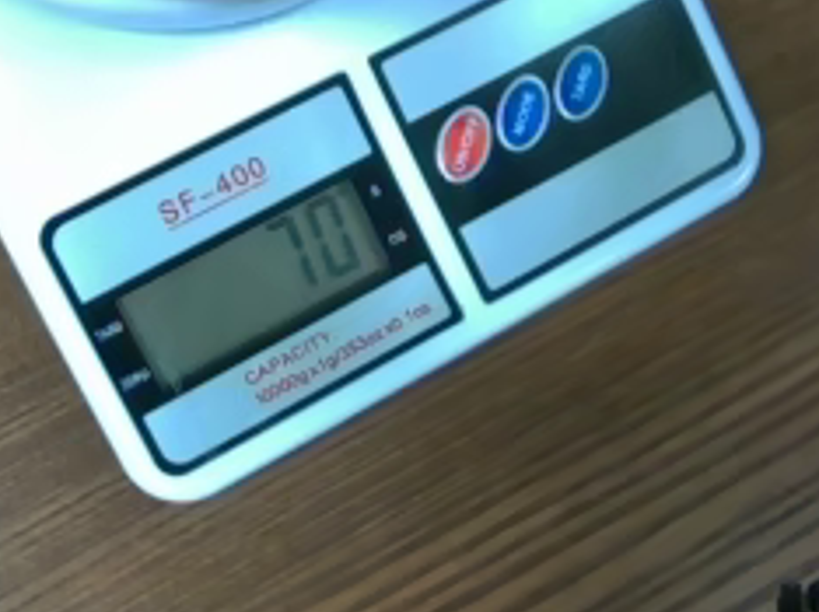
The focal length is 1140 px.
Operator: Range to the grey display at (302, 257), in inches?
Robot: 8.9
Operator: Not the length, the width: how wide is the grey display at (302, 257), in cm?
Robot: 2.0
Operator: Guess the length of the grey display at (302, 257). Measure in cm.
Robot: 5.2
